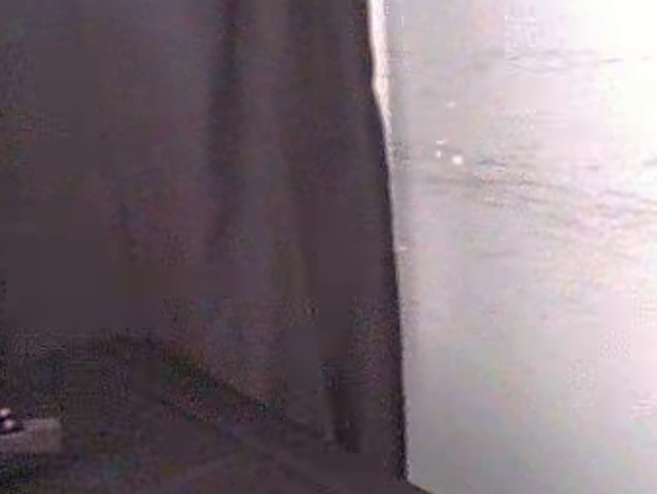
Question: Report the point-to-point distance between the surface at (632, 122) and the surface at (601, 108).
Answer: 3.2 cm.

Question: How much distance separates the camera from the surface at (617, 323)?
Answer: 75.5 cm.

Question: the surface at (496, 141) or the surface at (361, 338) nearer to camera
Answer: The surface at (496, 141).

